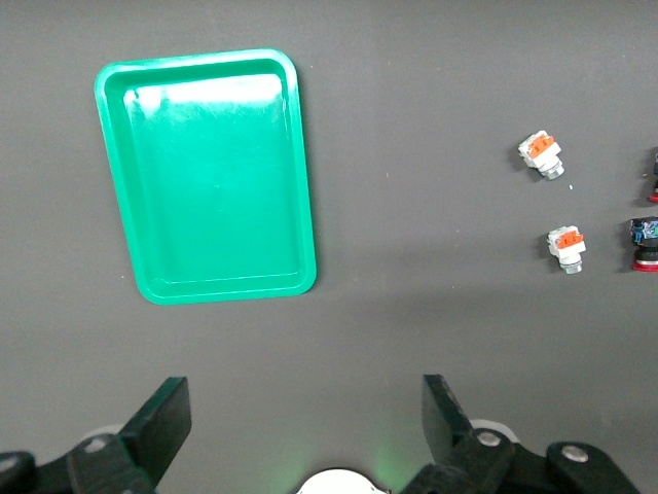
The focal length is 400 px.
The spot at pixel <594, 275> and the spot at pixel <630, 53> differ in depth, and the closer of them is the spot at pixel <630, 53>.
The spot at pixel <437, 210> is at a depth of 0.575 meters.
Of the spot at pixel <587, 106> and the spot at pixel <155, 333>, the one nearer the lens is the spot at pixel <587, 106>.
